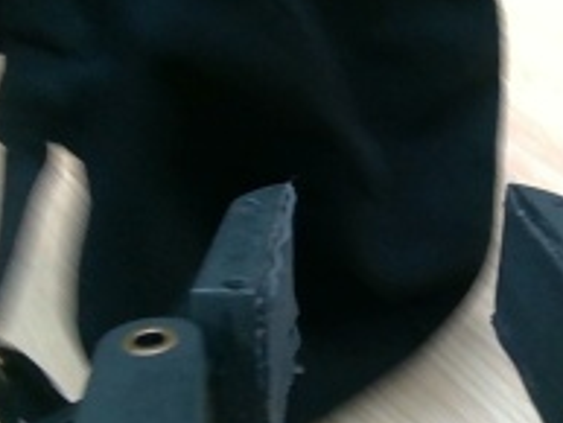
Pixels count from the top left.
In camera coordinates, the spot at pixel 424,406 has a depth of 8.7 in.
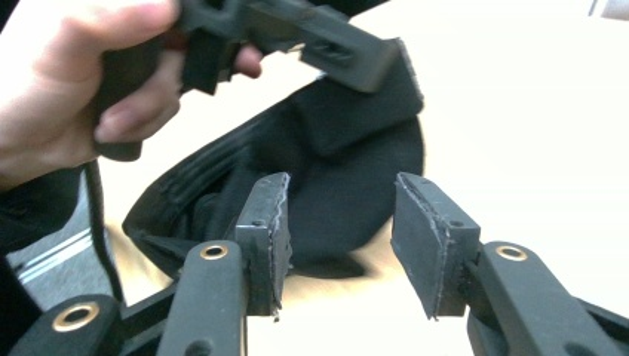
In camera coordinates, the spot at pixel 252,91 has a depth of 16.5 in.
